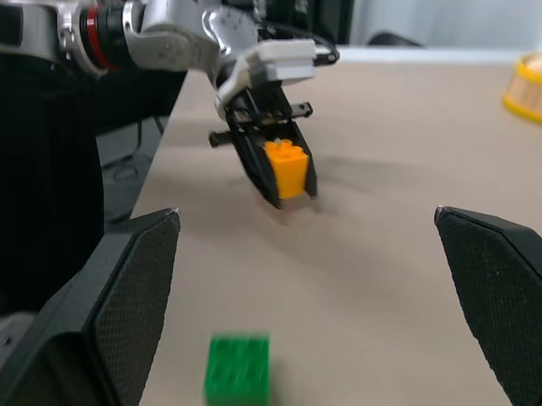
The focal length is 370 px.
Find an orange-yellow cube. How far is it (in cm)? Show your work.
Location: (287, 167)
Endpoints: (282, 139), (299, 195)
Apparent size = sqrt((299 - 282)**2 + (195 - 139)**2) = 59 px
Actual size ~ 4.9 cm
Distance from the camera = focal length * actual size / apparent size = 370 * 4.9 / 59 = 30.7 cm
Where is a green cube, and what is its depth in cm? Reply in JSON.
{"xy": [236, 381], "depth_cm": 16.5}
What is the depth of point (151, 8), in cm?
33.2
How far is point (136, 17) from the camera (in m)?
0.34
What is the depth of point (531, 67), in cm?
52.7
